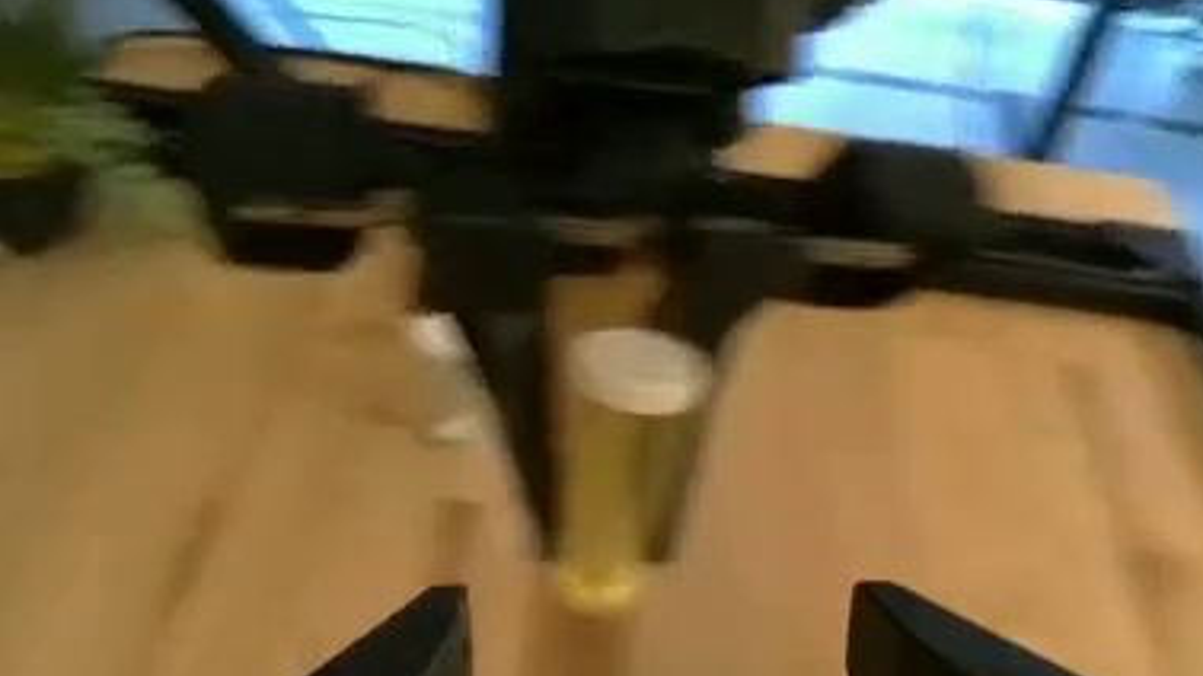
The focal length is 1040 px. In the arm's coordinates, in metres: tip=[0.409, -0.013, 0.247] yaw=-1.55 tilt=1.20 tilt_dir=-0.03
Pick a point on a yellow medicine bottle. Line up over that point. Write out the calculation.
Yellow medicine bottle: at (617, 479)
Going straight down, the gripper lands: below the picture
Gap right in the picture ≈ 0.005 m
Gap up in the picture ≈ 0.090 m
Picture right, in the arm's axes = (cos(yaw), sin(yaw)) = (cos(-1.55), sin(-1.55)) = (0.021, -1.000)
Picture up, in the arm's axes = (-sin(yaw), cos(yaw)) = (1.000, 0.021)
Move = gap right × picture right + gap up × picture up = 0.005 × (0.021, -1.000) + 0.090 × (1.000, 0.021) = (0.090, -0.003) m
New position = tip + move = (0.409, -0.013) + (0.090, -0.003) = (0.499, -0.016) m
Length of the move = √(0.090² + (-0.003)²) = 0.090 m
Lined up to begin with (within 0.02 m)? 0.090 ≥ 0.02, so no
